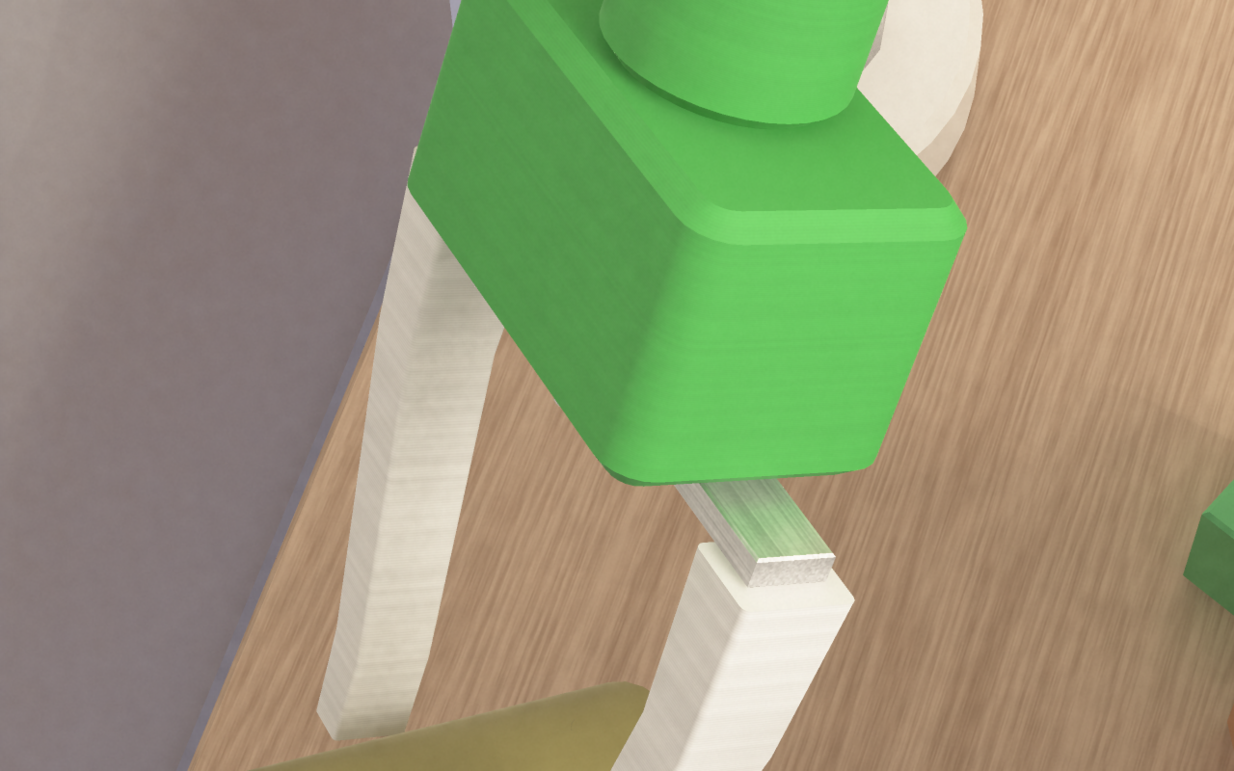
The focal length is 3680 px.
**Question:** Please tell me the depth of the spot at pixel (x=960, y=201) as seen from the camera. I need it in inches. No need to be exact.
**Answer:** 42 inches.

**Question:** Taking 40 inches as the threshold, is the spot at pixel (x=751, y=490) beyond it from the camera? Yes or no?
**Answer:** No.

**Question:** The spot at pixel (x=942, y=141) and the spot at pixel (x=541, y=642): distance (inches)? No need to be exact.
**Answer:** 7 inches.

**Question:** Can you tell how far the spot at pixel (x=541, y=642) is from the camera (inches)? No need to be exact.
**Answer:** 40 inches.

**Question:** Distance from camera to the spot at pixel (x=942, y=13): does it exceed 20 inches? Yes or no?
**Answer:** Yes.

**Question:** In this picture, how far from the camera is the spot at pixel (x=1078, y=238) (inches)? No need to be exact.
**Answer:** 42 inches.

**Question:** So how far away from us is the spot at pixel (x=419, y=331) in this picture (inches)? No need to be exact.
**Answer:** 27 inches.

**Question:** Distance of the spot at pixel (x=942, y=141) from the lens (inches)? No need to be exact.
**Answer:** 41 inches.

